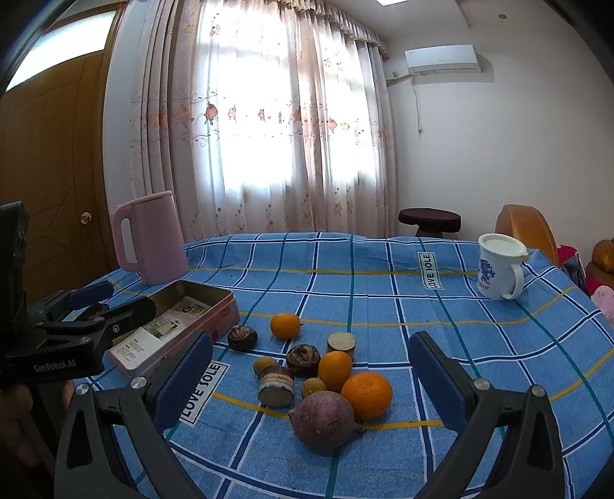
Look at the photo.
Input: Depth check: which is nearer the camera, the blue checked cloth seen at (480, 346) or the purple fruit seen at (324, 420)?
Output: The purple fruit
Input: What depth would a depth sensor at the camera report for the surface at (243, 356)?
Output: 10.6 in
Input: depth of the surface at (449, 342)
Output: 9.8 in
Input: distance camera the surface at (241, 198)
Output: 50.4 in
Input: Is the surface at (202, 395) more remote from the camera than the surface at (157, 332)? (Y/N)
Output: N
